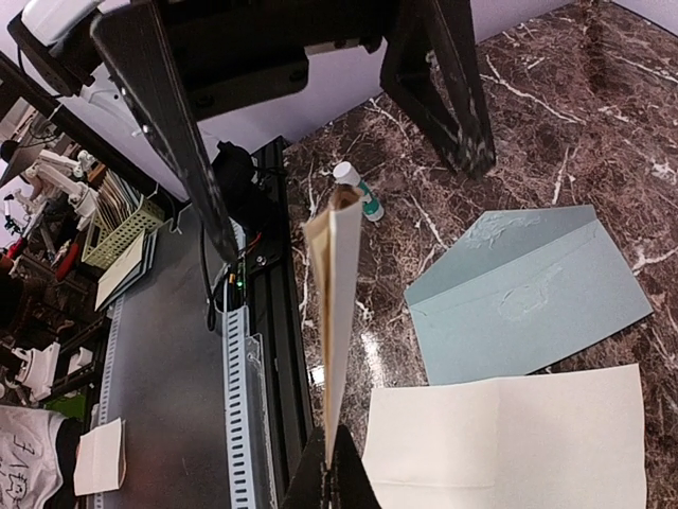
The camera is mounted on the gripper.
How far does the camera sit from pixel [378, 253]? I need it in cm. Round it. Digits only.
42
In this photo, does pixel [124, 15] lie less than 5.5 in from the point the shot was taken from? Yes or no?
Yes
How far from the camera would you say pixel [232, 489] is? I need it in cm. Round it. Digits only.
35
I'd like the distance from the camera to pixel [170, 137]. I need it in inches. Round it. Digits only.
4
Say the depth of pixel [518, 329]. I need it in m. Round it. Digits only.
0.29
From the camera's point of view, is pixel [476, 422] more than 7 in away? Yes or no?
Yes
